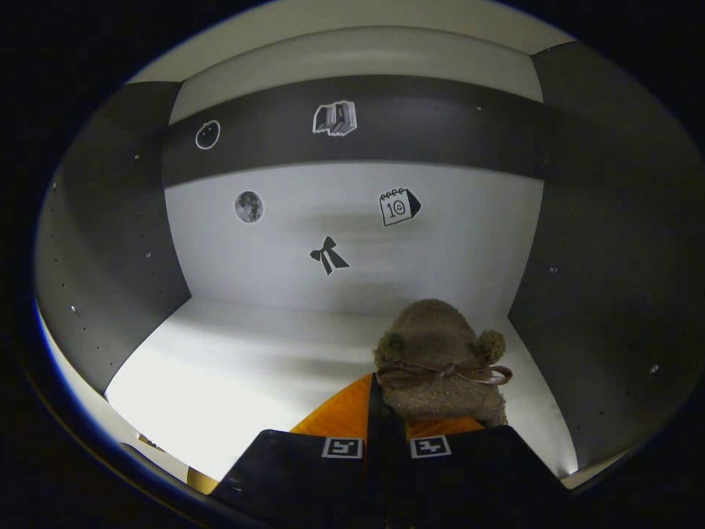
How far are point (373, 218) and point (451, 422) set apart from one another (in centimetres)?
22.4

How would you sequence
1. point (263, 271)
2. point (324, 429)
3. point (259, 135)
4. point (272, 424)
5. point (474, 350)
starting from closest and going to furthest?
point (324, 429)
point (474, 350)
point (272, 424)
point (259, 135)
point (263, 271)

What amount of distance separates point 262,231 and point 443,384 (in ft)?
0.862

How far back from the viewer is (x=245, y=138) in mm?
223

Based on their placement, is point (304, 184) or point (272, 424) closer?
point (272, 424)

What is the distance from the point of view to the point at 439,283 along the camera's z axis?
0.275 meters

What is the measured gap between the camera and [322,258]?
28.1cm

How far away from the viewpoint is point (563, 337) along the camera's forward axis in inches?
5.61

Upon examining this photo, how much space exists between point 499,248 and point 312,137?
26.0 centimetres

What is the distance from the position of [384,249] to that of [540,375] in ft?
0.795

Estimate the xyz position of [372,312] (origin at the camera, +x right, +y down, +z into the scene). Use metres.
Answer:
(0.026, 0.072, 0.305)

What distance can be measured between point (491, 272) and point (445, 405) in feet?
0.740

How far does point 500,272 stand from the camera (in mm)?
254

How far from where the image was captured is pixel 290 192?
0.249 metres

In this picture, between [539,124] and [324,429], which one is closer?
[324,429]

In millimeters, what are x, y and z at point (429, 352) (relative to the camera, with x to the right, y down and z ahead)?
(45, 61, 128)

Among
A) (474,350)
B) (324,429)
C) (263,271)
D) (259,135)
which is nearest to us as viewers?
(324,429)

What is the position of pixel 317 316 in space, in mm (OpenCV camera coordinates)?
(-48, 78, 307)

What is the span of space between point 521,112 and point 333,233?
0.281 meters

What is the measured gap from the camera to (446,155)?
208 mm

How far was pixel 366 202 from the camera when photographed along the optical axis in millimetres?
245

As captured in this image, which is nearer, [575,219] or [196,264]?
[575,219]

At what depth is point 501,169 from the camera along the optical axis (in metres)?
0.200
